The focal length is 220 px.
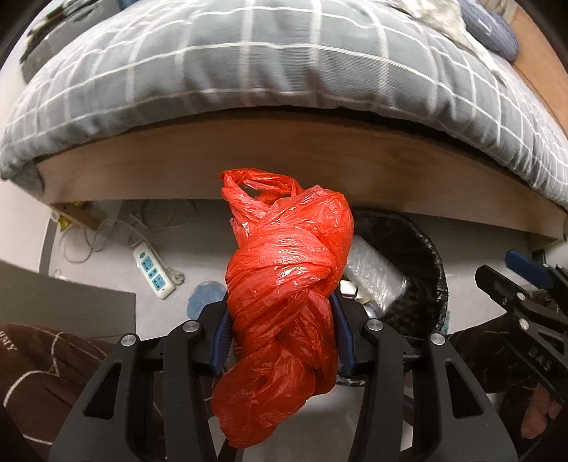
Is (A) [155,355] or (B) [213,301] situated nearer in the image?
(A) [155,355]

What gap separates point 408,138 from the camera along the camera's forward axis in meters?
0.176

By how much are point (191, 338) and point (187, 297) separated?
52.1 centimetres

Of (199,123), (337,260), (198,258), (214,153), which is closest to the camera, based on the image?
(337,260)

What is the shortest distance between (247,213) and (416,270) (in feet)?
1.189

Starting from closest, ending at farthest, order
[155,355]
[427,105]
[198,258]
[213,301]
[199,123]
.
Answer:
1. [155,355]
2. [427,105]
3. [199,123]
4. [213,301]
5. [198,258]

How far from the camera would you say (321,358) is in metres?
0.079

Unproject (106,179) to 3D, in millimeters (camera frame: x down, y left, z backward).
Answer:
(-90, 294, -271)

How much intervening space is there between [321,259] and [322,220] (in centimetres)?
2.2

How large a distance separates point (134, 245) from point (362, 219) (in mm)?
619

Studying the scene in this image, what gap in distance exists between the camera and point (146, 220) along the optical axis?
0.586 m

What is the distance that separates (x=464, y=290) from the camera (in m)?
0.535

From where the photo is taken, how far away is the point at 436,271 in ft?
0.982

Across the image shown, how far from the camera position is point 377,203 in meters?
0.318

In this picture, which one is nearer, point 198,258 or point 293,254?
point 293,254

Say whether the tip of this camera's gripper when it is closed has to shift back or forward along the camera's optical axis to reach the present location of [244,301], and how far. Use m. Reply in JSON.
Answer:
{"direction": "back", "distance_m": 0.050}

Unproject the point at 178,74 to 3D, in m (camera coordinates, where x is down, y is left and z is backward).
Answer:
(-0.113, 0.073, -0.112)

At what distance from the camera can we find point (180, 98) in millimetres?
129

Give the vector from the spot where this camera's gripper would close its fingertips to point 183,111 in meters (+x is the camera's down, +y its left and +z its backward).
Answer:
(-0.134, 0.079, -0.013)

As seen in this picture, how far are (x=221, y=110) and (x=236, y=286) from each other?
0.540 ft

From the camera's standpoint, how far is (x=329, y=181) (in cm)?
27.1

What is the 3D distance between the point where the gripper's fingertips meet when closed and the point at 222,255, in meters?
0.458

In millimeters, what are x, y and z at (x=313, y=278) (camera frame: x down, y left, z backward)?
(17, -12, -80)

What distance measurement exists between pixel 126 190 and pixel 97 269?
1.506 ft

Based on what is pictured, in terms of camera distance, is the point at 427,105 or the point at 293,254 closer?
the point at 293,254

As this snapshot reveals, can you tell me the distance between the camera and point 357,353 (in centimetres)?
6.3

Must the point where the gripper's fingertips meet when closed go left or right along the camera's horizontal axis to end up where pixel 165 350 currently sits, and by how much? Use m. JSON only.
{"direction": "left", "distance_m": 0.039}
